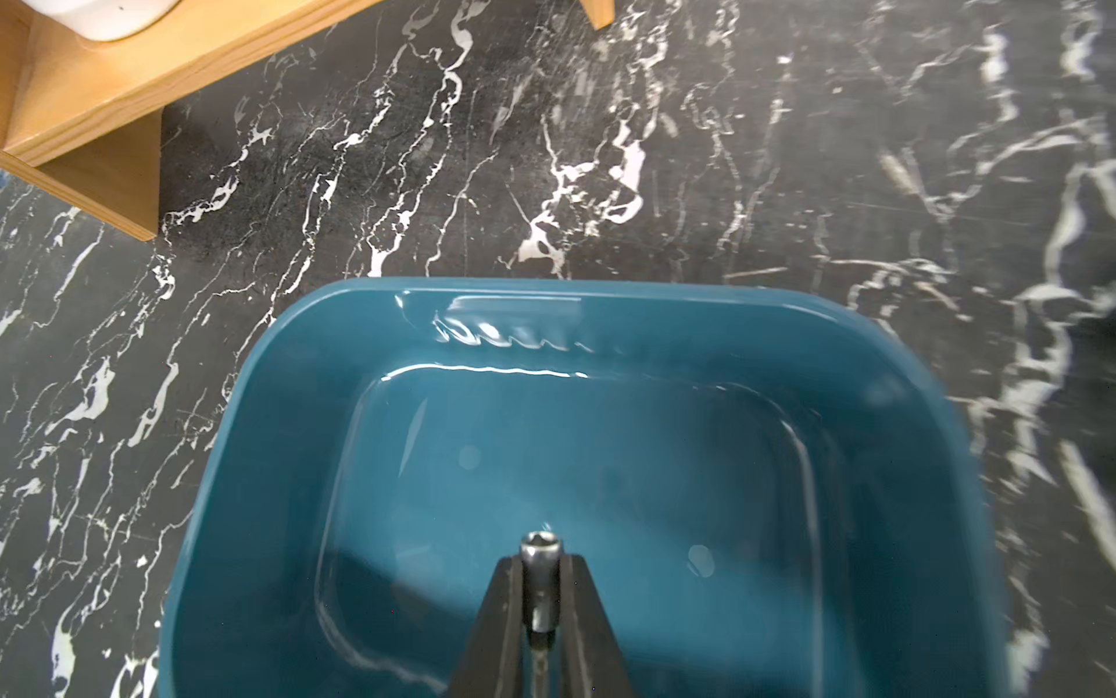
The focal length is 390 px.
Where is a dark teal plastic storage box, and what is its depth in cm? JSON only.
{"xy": [734, 447], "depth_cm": 17.2}
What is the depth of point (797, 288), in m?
0.19
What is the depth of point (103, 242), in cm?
29.8
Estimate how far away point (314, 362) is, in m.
0.18
